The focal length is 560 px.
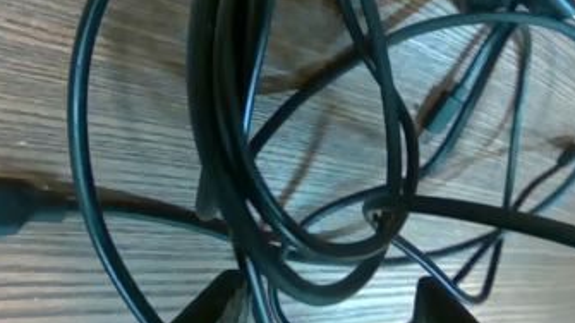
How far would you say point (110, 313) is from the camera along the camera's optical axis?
185mm

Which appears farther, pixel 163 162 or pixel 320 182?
pixel 320 182

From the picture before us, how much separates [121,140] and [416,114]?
0.10 m

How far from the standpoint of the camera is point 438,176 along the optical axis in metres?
0.23

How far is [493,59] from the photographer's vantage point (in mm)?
201

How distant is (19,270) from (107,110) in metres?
0.05

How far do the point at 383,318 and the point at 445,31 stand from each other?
0.16m

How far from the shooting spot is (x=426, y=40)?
0.593ft

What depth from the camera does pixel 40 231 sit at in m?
0.15

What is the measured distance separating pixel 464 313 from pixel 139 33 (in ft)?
0.32

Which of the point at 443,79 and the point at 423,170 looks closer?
the point at 443,79

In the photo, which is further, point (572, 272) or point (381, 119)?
point (572, 272)

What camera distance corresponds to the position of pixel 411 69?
186mm

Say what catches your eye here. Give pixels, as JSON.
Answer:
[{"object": "cables", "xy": [304, 86]}]

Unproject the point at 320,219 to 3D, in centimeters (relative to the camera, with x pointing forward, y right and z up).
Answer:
(20.8, 1.2, -2.1)

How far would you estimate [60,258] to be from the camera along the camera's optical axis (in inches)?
6.39

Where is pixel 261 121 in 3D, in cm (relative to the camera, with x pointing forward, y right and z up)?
(16.8, -0.7, 1.2)

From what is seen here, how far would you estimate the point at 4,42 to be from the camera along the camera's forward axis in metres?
0.12
